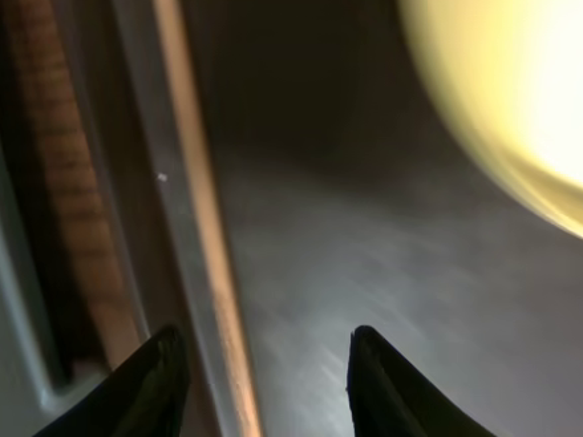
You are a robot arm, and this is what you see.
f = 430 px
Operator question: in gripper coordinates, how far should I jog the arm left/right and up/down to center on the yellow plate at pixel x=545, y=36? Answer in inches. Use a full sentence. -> In gripper coordinates, pointing the fingers straight at the yellow plate at pixel x=545, y=36 calls for a shift of 3.3 inches to the right and 2.4 inches up.
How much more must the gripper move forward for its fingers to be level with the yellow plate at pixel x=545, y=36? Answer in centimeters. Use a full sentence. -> The axial distance from the jaws to the yellow plate at pixel x=545, y=36 is 6.2 centimeters.
